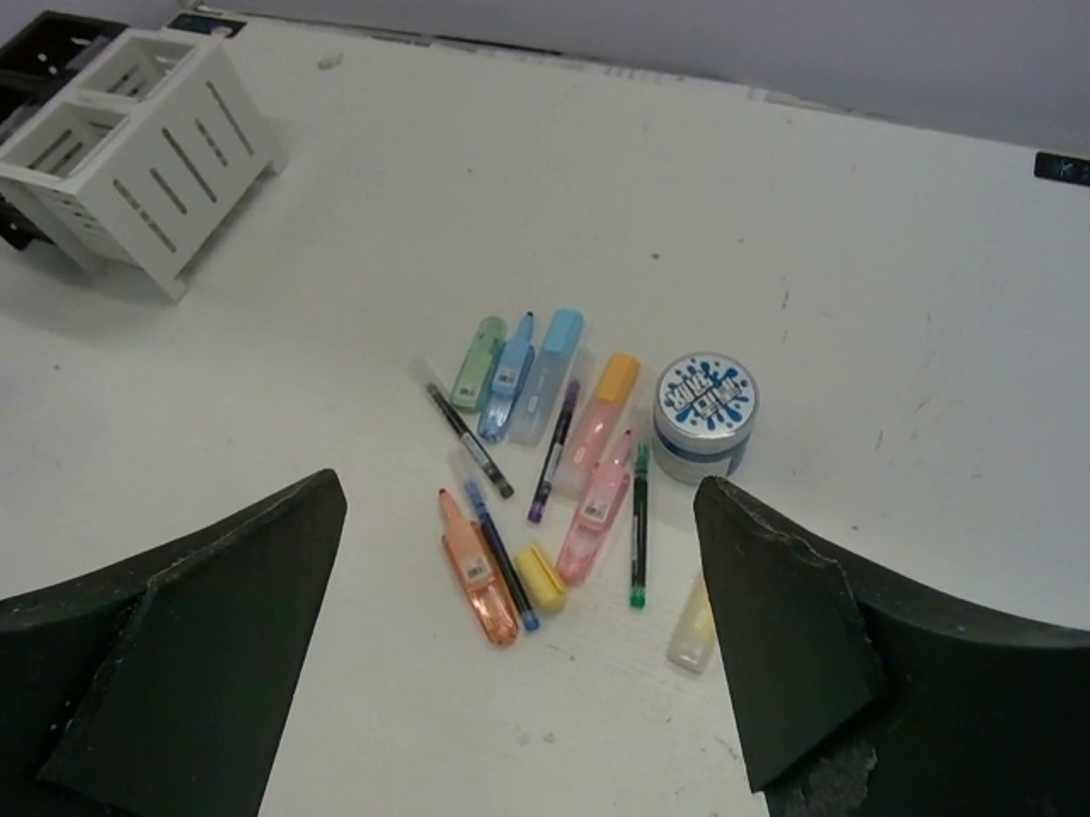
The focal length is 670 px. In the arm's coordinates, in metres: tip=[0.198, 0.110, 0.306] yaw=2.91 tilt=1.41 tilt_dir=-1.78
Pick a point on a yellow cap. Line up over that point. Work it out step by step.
Yellow cap: at (547, 588)
Where the gripper would land: (597, 684)
Offset right in the image ≈ -0.029 m
Offset up in the image ≈ 0.054 m
Image right, in the arm's axes = (cos(yaw), sin(yaw)) = (cos(2.91), sin(2.91)) = (-0.973, 0.230)
Image up, in the arm's axes = (-sin(yaw), cos(yaw)) = (-0.230, -0.973)
Move = offset right · image right + offset up · image up = -0.029 · (-0.973, 0.230) + 0.054 · (-0.230, -0.973) = (0.016, -0.059) m
Target = tip + move = (0.198, 0.110) + (0.016, -0.059) = (0.214, 0.051) m
Distance to move = √(0.016² + (-0.059)²) = 0.061 m
Lined up before the move (within 0.02 m)? 0.061 ≥ 0.02, so no
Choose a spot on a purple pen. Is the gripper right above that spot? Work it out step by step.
Purple pen: at (581, 365)
Where the gripper would land: (597, 684)
Offset right in the image ≈ -0.006 m
Offset up in the image ≈ 0.232 m
Image right, in the arm's axes = (cos(yaw), sin(yaw)) = (cos(2.91), sin(2.91)) = (-0.973, 0.230)
Image up, in the arm's axes = (-sin(yaw), cos(yaw)) = (-0.230, -0.973)
Move = offset right · image right + offset up · image up = -0.006 · (-0.973, 0.230) + 0.232 · (-0.230, -0.973) = (-0.048, -0.227) m
Target = tip + move = (0.198, 0.110) + (-0.048, -0.227) = (0.150, -0.117) m
Distance to move = √((-0.048)² + (-0.227)²) = 0.232 m
Lined up (within 0.02 m)? 0.232 ≥ 0.02, so no
